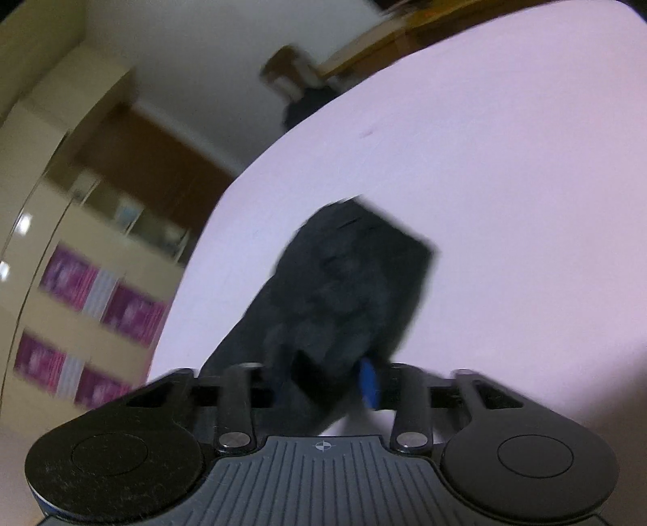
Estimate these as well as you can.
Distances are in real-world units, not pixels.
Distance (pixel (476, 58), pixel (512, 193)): 25.3 centimeters.
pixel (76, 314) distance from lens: 169.3 centimeters.
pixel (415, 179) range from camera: 24.4 centimeters.
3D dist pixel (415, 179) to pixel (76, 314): 245.8 centimeters.
